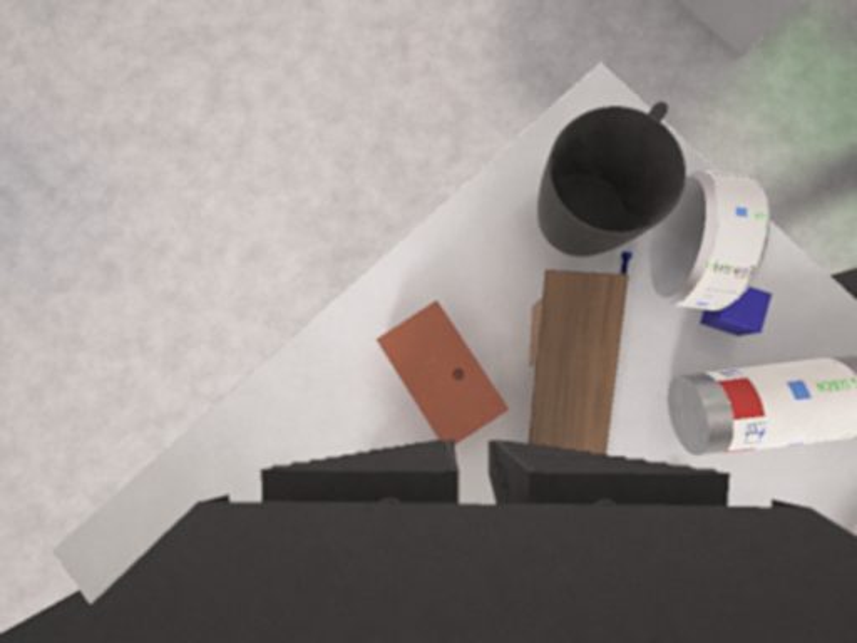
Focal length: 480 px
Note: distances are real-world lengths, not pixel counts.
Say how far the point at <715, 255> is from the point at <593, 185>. 0.115 meters
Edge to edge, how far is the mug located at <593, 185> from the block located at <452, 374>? 0.089 meters
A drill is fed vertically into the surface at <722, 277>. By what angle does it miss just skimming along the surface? 43°
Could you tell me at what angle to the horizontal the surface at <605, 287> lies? 16°
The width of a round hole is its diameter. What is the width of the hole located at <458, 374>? 0.008 meters
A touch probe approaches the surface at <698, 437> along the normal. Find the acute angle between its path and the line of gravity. 90°
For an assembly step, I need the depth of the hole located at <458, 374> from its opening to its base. 0.005 meters
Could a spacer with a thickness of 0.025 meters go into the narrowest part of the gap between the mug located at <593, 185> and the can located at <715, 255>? no
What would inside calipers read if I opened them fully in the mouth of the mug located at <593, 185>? 0.077 meters
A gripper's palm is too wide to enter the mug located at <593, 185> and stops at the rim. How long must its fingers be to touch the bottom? 0.074 meters
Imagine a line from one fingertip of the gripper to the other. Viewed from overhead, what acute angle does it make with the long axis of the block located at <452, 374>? 57°
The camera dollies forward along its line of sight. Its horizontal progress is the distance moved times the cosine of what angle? 82°
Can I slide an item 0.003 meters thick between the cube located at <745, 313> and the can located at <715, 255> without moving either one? yes
